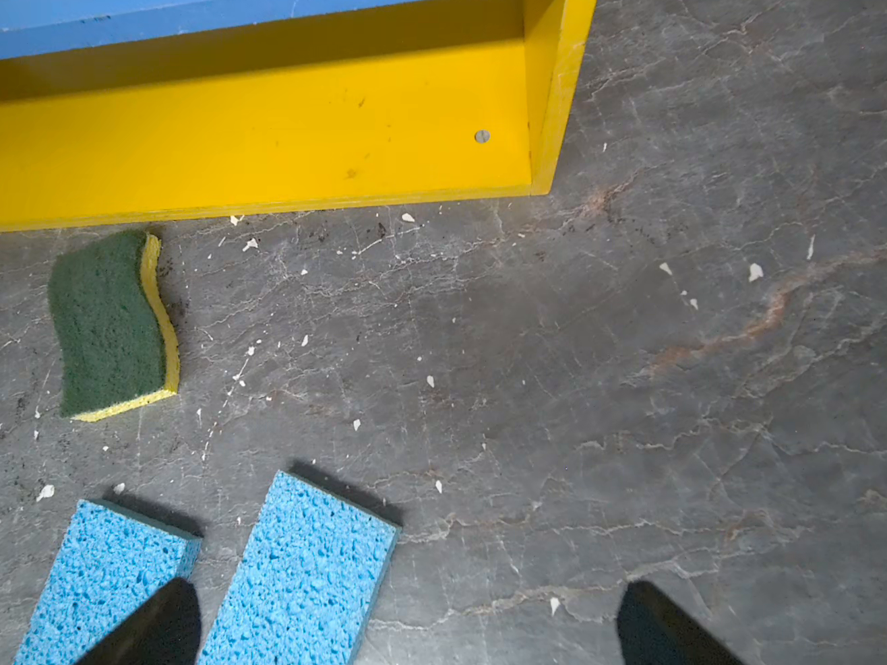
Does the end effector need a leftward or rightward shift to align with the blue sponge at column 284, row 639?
left
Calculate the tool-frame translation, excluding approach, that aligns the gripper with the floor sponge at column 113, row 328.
left: 19.4 cm, down: 3.4 cm
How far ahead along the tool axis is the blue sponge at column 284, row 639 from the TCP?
8.2 cm
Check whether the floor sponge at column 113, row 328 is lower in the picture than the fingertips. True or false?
false
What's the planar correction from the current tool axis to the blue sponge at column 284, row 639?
left: 6.9 cm, down: 14.5 cm
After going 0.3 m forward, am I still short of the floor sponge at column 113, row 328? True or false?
false
